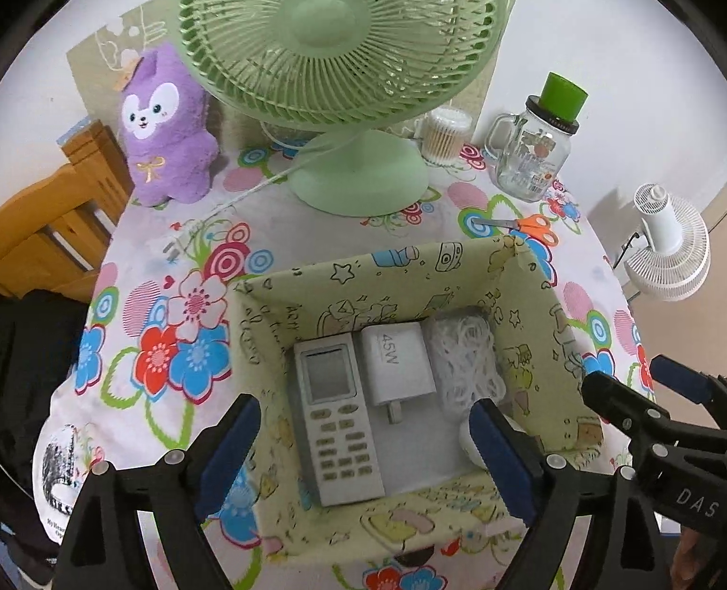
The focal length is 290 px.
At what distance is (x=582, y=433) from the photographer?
0.13 meters

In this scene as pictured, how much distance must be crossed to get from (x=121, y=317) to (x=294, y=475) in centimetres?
26.0

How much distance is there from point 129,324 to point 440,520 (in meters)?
0.33

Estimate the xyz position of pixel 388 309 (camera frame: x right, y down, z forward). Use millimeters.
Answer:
(17, 10, 205)

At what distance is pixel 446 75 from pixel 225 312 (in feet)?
0.87

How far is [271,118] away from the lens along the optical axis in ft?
0.64

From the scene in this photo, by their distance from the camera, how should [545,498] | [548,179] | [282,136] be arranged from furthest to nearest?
[282,136]
[548,179]
[545,498]

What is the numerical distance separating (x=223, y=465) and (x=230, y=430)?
1.3 centimetres

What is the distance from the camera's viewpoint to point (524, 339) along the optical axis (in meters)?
0.19

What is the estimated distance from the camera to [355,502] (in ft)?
0.53

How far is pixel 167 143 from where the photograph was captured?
0.805ft

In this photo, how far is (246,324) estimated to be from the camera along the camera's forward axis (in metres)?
0.15

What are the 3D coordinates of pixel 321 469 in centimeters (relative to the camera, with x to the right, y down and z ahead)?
(-2.8, 11.6, 16.7)

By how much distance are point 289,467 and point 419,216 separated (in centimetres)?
27.8

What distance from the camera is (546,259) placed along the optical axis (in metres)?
0.30

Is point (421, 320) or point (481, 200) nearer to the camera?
point (421, 320)

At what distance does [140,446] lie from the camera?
7.06 inches

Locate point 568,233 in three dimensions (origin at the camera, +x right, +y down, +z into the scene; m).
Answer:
(0.289, -0.093, 0.332)

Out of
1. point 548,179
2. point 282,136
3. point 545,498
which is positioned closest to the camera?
point 545,498

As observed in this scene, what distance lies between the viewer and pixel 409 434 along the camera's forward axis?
19.7cm

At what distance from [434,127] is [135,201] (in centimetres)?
44.2

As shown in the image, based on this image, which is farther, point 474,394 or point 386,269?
point 474,394
